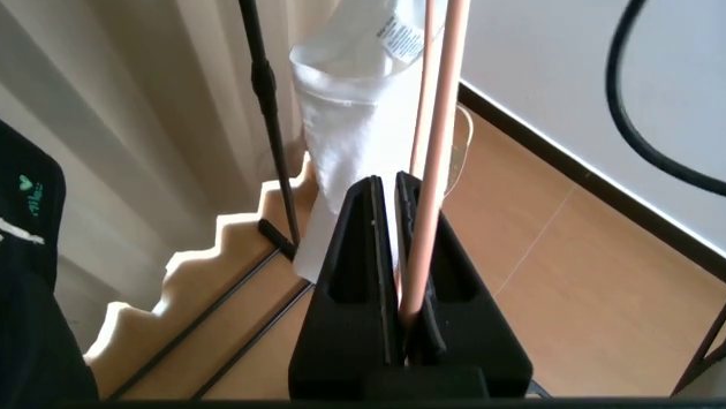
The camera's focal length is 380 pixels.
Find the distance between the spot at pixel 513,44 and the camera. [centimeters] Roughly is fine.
about 135 centimeters
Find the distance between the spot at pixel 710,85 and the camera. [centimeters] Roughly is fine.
about 103 centimeters
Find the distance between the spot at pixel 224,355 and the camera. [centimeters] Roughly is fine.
about 110 centimeters
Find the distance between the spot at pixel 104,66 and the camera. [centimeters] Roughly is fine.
about 63 centimeters
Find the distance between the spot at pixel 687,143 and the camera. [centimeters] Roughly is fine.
about 116 centimeters
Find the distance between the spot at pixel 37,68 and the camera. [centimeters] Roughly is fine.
about 53 centimeters
